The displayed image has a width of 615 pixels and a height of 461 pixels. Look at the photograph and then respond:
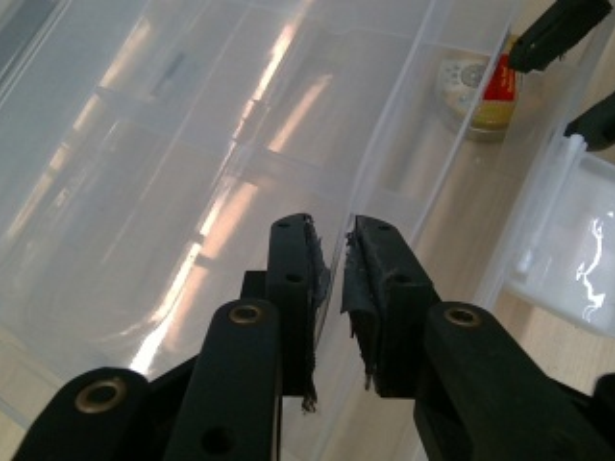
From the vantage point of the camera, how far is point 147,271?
0.931 ft

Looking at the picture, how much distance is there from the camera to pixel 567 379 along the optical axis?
22.6 cm

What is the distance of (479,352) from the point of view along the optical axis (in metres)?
0.064

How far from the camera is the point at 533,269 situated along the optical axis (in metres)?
0.172

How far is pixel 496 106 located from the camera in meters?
0.269

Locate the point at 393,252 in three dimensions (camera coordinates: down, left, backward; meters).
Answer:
(0.005, -0.019, -0.092)

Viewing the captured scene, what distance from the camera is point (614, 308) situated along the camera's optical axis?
0.559 feet

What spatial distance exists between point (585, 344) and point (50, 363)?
0.330 meters

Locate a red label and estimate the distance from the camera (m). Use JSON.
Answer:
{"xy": [502, 85], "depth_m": 0.268}

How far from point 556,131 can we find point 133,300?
26.2 centimetres

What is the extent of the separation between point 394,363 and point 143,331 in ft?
0.763

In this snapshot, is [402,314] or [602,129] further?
[602,129]

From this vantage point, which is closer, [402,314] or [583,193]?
[402,314]

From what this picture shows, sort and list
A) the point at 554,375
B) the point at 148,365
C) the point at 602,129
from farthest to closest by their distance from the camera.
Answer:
the point at 148,365, the point at 554,375, the point at 602,129

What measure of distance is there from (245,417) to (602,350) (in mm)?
246

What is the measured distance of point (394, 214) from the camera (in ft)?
0.920

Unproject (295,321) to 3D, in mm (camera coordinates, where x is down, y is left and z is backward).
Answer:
(18, 3, -81)

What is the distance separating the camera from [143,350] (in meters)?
0.269
